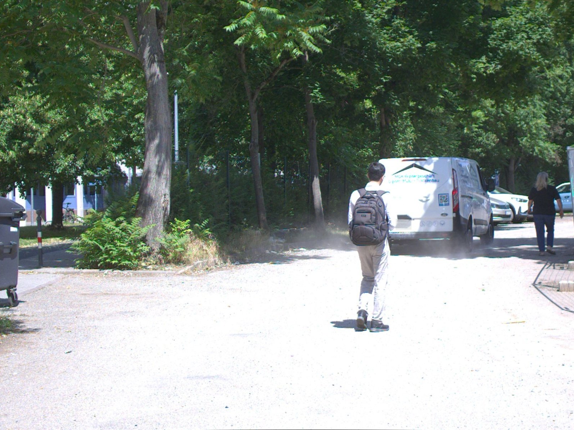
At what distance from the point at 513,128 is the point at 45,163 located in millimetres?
23778

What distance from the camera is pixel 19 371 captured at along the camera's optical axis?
406 inches

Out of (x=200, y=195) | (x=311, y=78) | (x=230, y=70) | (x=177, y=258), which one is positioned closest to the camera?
(x=177, y=258)

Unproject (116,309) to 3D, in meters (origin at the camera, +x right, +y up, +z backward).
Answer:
(-2.15, -1.19, -15.51)

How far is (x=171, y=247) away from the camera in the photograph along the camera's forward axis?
21220 millimetres

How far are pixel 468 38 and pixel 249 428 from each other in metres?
27.0

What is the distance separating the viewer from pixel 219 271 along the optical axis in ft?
69.6

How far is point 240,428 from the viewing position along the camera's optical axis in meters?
8.05

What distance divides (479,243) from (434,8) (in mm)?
9238

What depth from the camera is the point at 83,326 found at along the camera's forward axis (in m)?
13.7

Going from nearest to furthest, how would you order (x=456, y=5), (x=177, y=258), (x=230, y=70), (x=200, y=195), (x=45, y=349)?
(x=45, y=349), (x=177, y=258), (x=200, y=195), (x=230, y=70), (x=456, y=5)

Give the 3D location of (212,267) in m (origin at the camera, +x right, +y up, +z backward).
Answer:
(-1.30, -0.91, -21.37)

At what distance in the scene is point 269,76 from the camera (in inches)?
1155

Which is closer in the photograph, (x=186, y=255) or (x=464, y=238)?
(x=186, y=255)

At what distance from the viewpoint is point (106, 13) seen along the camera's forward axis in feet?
69.7

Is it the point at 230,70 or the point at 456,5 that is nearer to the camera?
the point at 230,70

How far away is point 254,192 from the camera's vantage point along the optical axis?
28.3 metres

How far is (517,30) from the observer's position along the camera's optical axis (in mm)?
33451

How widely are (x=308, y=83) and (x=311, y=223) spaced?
403 cm

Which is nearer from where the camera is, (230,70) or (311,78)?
(230,70)

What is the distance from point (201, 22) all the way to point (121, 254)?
19.4ft

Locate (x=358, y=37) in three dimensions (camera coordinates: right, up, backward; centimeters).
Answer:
(150, 371, -2582)

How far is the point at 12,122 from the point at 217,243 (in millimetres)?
15414
